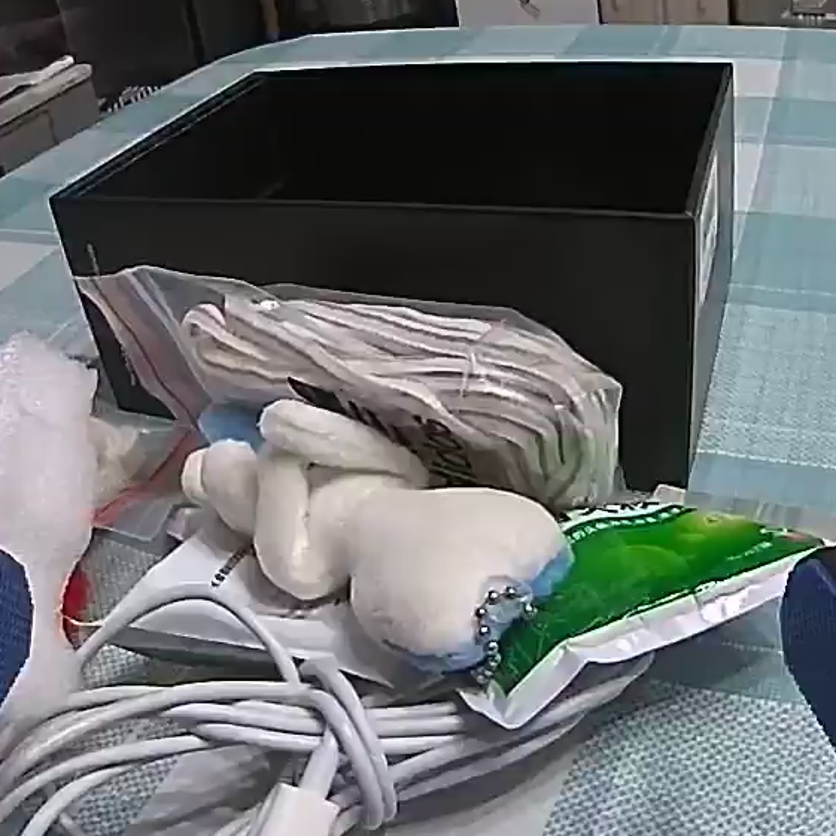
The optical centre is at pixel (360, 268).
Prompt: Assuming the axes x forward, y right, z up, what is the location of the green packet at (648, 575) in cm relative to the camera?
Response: (15.3, 4.3, -4.8)

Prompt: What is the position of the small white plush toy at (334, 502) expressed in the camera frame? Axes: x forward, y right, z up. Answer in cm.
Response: (17.5, -1.4, -3.9)

